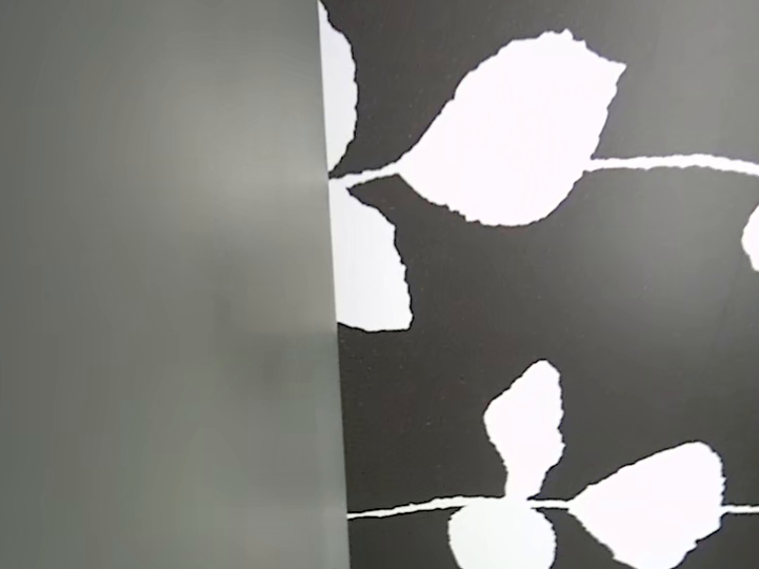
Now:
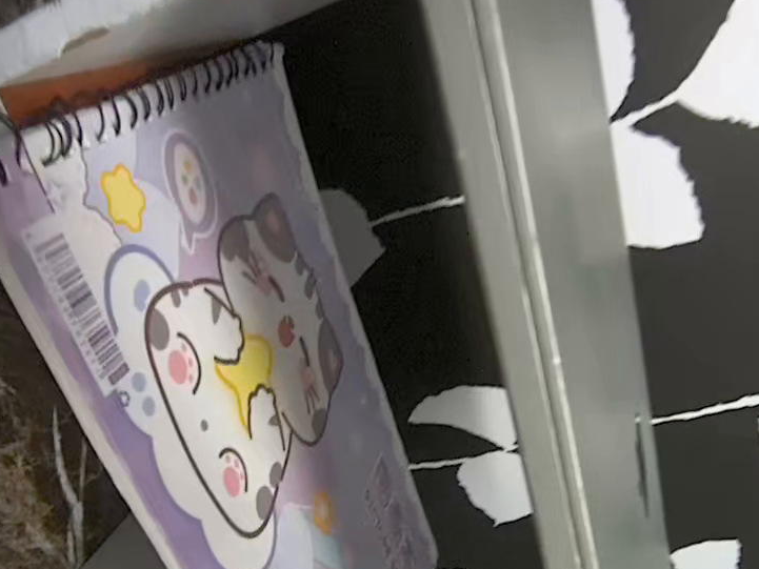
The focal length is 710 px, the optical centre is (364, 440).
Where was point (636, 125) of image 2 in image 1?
[354, 190]
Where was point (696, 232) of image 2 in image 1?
[406, 321]
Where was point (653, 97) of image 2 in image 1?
[374, 163]
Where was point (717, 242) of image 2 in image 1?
[424, 335]
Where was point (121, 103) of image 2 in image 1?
out of view
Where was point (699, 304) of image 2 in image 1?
[401, 397]
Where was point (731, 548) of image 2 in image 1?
out of view
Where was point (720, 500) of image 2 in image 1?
out of view
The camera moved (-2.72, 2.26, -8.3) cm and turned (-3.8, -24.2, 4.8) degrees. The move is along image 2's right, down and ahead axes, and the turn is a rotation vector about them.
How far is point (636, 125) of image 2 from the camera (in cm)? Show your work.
In image 1: (354, 190)
Lens distortion: small, but non-square pixels can throw off triangulation
Depth by eye ~ 39.8 cm
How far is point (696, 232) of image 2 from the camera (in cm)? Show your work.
In image 1: (406, 321)
Lens distortion: small, but non-square pixels can throw off triangulation
Depth by eye ~ 42.5 cm
